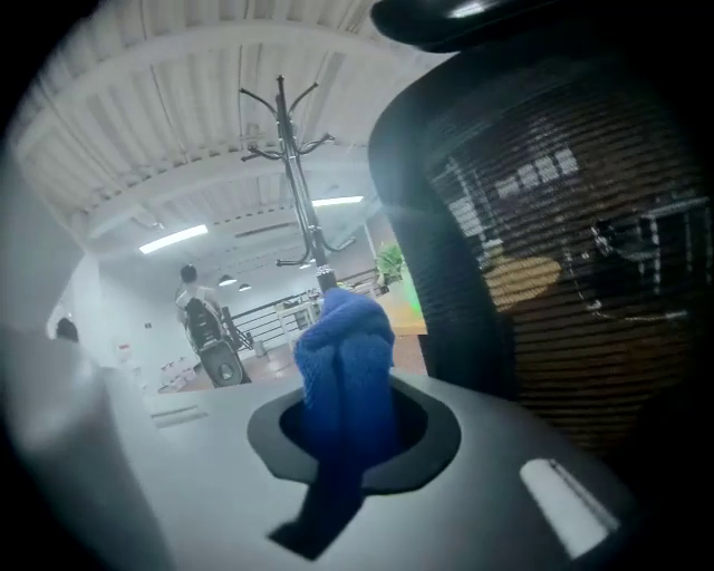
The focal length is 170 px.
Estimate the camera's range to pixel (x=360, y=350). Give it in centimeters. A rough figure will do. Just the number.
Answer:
8
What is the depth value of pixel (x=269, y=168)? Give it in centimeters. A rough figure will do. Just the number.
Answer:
185
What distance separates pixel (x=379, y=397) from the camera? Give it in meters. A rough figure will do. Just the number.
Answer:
0.07
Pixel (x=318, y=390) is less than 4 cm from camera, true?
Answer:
nope
